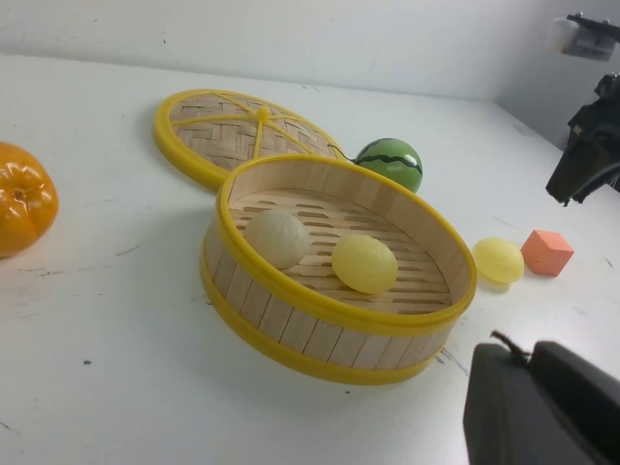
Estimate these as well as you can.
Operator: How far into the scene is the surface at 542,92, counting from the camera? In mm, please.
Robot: Close to 1248 mm.
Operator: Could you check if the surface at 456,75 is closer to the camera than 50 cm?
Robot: no
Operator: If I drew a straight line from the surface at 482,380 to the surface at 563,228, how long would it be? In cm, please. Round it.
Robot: Looks like 76 cm.
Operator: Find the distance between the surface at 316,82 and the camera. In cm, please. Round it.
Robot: Estimated at 93 cm.
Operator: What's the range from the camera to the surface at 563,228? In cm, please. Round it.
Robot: Around 80 cm.
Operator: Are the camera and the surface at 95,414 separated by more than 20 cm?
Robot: yes
